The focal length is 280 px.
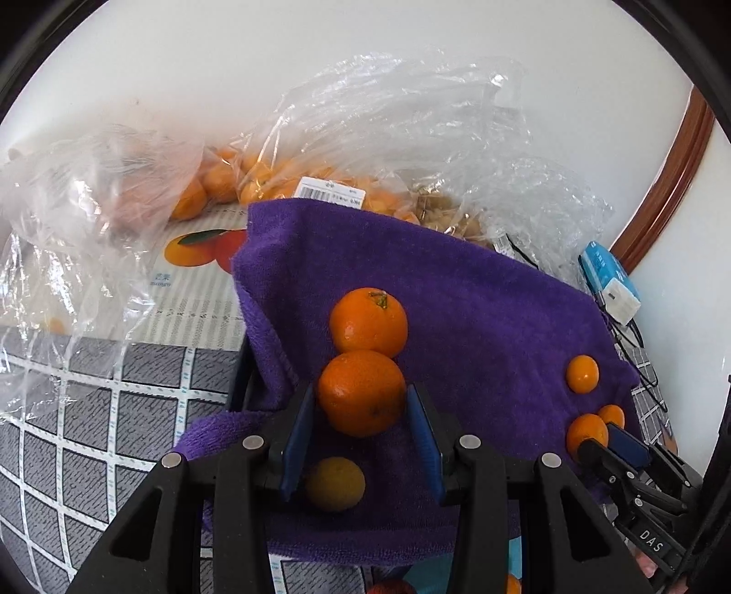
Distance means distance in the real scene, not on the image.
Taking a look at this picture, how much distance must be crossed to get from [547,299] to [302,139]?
10.82 inches

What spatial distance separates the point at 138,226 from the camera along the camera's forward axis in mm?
115

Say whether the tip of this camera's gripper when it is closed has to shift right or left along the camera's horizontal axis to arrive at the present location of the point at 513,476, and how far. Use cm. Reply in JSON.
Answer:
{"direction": "right", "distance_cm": 4.3}

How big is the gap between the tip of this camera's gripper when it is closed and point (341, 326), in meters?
0.033

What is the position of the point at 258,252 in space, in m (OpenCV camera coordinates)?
(-0.054, -0.035, 0.141)

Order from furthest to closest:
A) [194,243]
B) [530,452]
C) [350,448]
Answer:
[194,243]
[530,452]
[350,448]

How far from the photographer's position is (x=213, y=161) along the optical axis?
0.202 meters

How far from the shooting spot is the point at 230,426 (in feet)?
0.289

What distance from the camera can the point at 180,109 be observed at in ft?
0.634

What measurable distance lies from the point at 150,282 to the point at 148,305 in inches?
2.75

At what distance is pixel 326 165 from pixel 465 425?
8.97 inches

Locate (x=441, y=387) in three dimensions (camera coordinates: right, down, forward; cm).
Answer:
(4.8, 4.1, 15.9)

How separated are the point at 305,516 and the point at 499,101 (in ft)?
1.321

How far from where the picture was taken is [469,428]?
0.147 m

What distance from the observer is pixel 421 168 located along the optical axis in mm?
252

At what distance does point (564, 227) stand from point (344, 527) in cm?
39.4

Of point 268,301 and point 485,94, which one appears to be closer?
point 268,301

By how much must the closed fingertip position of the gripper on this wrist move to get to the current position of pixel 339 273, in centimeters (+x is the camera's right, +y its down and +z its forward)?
(-1.4, -6.4, 5.6)

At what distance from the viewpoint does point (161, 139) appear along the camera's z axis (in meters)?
0.163

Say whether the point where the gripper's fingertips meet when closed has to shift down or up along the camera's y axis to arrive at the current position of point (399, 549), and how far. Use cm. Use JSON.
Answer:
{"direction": "down", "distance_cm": 4.9}

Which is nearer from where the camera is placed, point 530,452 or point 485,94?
point 530,452

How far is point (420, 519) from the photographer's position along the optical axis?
10.8 cm

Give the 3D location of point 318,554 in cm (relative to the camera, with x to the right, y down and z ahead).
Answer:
(-1.4, 7.9, 6.8)

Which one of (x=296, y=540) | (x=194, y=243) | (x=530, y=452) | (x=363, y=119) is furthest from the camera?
(x=363, y=119)

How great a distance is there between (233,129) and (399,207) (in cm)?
19.7

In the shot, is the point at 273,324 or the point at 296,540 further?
the point at 273,324

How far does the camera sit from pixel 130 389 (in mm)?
105
